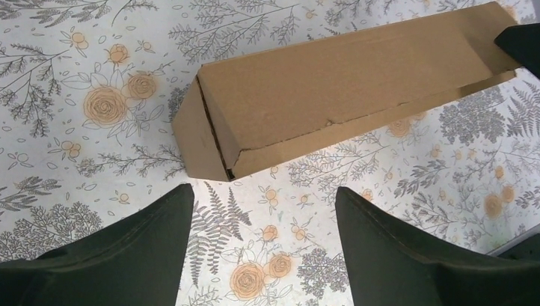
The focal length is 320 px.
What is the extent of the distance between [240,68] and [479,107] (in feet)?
1.584

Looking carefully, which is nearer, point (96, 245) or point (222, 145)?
point (96, 245)

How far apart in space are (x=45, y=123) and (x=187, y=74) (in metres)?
0.143

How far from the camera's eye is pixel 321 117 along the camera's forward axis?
0.552ft

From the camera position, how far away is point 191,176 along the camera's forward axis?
12.92 inches

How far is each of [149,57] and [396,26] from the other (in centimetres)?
24.4

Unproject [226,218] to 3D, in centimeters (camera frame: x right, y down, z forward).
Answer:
(-4.7, 7.2, 35.3)

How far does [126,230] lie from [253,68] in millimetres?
113

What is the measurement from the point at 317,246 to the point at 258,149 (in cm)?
26.9

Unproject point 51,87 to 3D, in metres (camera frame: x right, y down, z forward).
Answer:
(-0.208, -0.062, 0.303)

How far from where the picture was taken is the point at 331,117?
0.169 meters

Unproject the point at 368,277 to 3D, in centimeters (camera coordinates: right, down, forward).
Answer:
(3.2, 4.0, 10.3)

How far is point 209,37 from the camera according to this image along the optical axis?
0.361 metres

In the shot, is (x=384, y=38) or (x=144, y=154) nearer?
(x=384, y=38)

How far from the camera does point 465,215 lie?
478 mm

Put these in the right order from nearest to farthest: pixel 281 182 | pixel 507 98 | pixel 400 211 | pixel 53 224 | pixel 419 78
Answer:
pixel 419 78, pixel 53 224, pixel 281 182, pixel 400 211, pixel 507 98

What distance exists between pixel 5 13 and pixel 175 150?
19.8cm

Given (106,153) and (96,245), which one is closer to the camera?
(96,245)

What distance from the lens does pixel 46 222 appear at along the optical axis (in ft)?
0.967

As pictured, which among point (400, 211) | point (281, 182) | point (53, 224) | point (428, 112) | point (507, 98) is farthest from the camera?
point (507, 98)

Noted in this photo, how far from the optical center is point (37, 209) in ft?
0.961

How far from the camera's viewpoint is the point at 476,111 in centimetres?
50.2

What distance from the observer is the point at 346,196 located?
13.4cm
